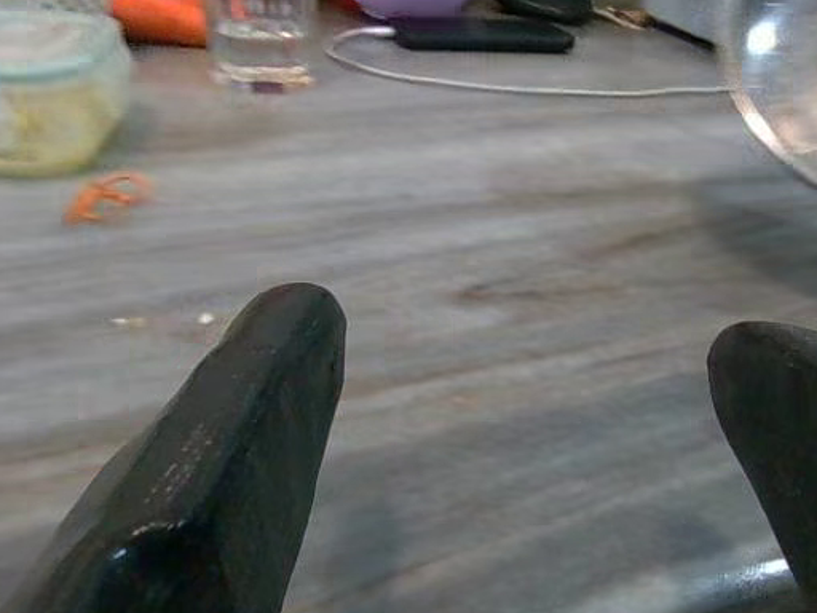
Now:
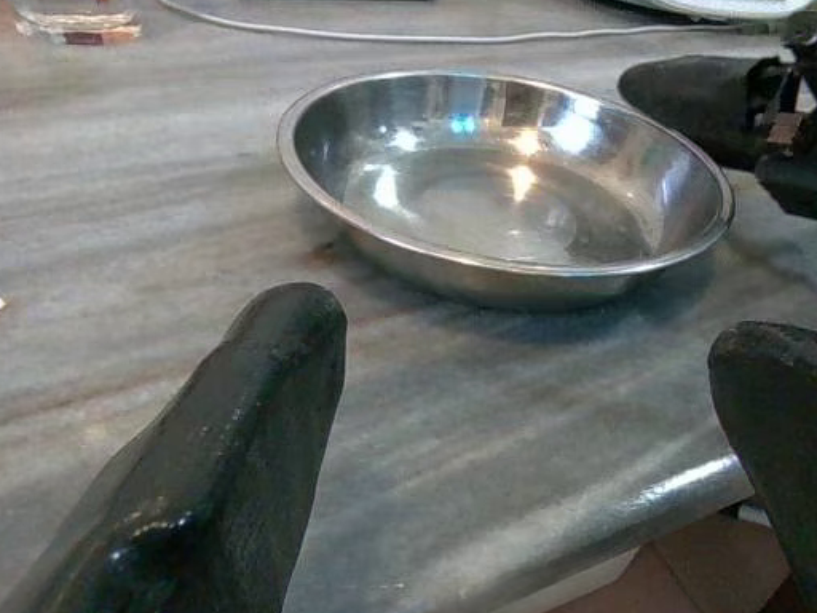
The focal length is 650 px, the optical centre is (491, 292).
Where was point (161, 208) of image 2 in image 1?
[335, 243]
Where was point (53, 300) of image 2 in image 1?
hidden
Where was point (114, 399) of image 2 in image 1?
hidden
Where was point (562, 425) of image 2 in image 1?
[708, 481]
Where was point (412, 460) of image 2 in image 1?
[564, 499]
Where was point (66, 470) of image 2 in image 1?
hidden
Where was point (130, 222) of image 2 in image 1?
[308, 254]
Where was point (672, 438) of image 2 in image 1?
out of view
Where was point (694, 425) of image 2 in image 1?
out of view
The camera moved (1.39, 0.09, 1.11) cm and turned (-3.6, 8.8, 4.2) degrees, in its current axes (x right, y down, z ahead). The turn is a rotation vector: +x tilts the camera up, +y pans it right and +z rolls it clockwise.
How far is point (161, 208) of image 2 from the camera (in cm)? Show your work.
Same point in image 1: (335, 243)
Lens distortion: small
Corrected for the turn = (335, 243) rotated by (3.6, -8.8, -4.2) degrees = (218, 214)
Shift in x = 218 - 161 = 57 px
Pixels from centre = 218 - 491 = -273 px
Depth = (focal length · move right - pixels from centre · move ahead) / shift = (650 · 1.39 - (-273) · 1.11) / 57 = (903.5 - (-303.03)) / 57 = 1206.53 / 57 = 21.2 cm
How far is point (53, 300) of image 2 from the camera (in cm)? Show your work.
Same point in image 1: hidden, so can't triangulate
Estimated depth ≈ 16.5 cm
